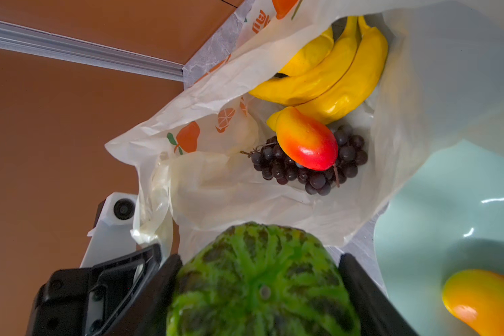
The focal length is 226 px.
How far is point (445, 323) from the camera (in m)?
0.189
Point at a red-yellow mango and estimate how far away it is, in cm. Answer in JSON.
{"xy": [304, 141], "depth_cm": 25.0}
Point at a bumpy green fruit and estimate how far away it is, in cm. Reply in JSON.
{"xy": [263, 290], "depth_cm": 6.8}
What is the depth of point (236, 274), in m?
0.070
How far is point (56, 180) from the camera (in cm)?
54.4
